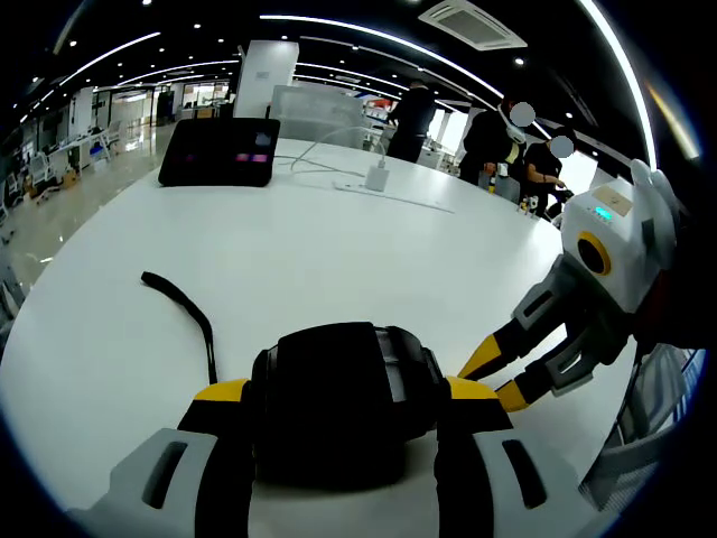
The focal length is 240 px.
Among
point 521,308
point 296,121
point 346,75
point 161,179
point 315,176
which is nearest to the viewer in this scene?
point 521,308

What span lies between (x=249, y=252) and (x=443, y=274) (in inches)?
9.44

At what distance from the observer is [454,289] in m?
0.28

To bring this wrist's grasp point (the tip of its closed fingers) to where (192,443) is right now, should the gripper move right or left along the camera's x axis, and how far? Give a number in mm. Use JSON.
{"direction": "left", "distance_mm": 54}

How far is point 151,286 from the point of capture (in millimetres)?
161

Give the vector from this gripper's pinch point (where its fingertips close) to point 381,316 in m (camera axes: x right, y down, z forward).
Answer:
(0.022, -0.019, 0.098)

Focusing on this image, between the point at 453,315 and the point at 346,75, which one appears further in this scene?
the point at 346,75

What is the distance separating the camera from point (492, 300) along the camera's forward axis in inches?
11.00

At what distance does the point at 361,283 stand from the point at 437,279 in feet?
0.35

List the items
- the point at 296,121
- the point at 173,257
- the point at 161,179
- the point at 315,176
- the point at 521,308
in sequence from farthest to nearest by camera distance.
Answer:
the point at 296,121
the point at 315,176
the point at 161,179
the point at 173,257
the point at 521,308

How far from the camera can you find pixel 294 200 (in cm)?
36.8

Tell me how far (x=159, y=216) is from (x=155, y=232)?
46 mm

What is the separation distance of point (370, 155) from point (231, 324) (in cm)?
93.3

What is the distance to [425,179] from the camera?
0.77 m

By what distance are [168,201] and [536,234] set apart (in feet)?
3.69

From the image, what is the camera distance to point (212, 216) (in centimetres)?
27.5

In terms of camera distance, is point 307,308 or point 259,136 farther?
point 259,136

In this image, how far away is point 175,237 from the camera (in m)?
0.22

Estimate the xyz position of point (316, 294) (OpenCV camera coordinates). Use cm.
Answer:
(-3.4, 1.9, 21.6)

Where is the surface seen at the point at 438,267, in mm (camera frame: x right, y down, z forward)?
(116, -8, 310)

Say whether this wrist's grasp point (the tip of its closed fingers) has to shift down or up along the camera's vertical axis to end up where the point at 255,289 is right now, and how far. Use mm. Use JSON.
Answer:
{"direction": "up", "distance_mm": 44}

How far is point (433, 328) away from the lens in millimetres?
216

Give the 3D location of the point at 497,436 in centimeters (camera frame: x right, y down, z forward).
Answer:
(4.7, 5.4, 5.3)

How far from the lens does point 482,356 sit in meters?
0.16

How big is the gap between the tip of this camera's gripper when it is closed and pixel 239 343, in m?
0.10

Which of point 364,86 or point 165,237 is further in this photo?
point 364,86

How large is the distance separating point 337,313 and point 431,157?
383.8 cm
